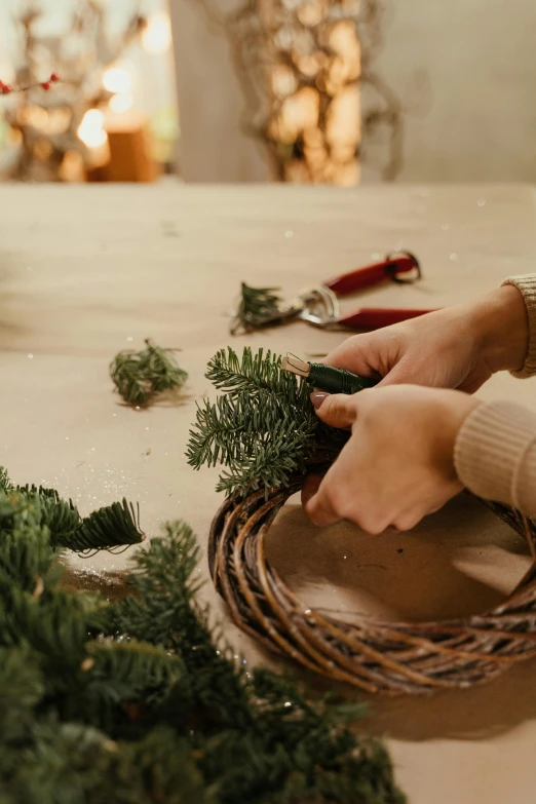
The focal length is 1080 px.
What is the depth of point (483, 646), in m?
0.598
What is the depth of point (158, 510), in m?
0.748
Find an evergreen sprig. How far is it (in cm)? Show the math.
Pixel: (257, 423)
Opposite edges: (224, 349), (281, 483)
Size in the image = √((281 − 224)² + (483 − 349)²) = 146 px
Physical size ≈ 9.6 cm
Distance from the camera = focal length × physical size ÷ size in the image = 1080 × 9.6 ÷ 146 = 71.0 cm
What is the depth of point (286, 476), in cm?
69.3
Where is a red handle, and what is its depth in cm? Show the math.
Pixel: (378, 317)
Opposite edges: (337, 321), (433, 311)
Size in the image = √((433 − 337)² + (321 − 311)²) = 97 px
Physical size ≈ 8.5 cm
Distance from the camera = focal length × physical size ÷ size in the image = 1080 × 8.5 ÷ 97 = 94.6 cm
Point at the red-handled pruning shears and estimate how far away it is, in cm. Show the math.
Pixel: (337, 286)
Opposite edges: (234, 330), (419, 278)
Size in the image = √((419 − 234)² + (330 − 278)²) = 192 px
Physical size ≈ 17.5 cm
Distance from the camera = focal length × physical size ÷ size in the image = 1080 × 17.5 ÷ 192 = 98.4 cm
